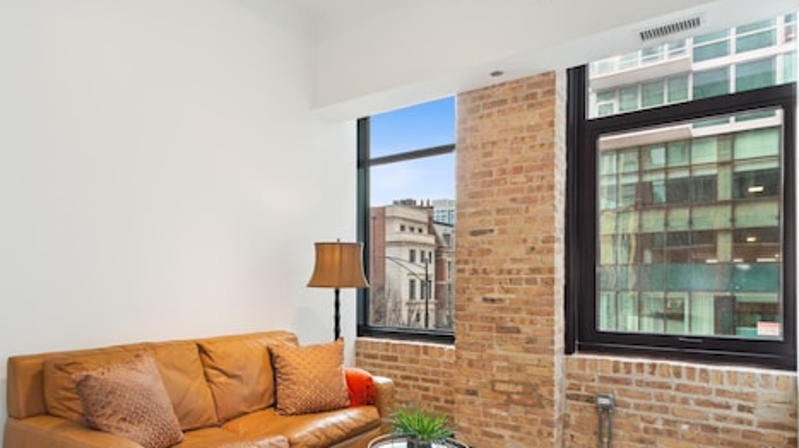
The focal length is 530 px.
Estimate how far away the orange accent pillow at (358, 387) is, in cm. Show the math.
Endpoints: (355, 368), (355, 407)
True span: about 25.1 cm
Span in the image = 407 - 368 = 39 px
Depth = focal length * true span / span in the image = 530 * 25.1 / 39 = 341.1 cm
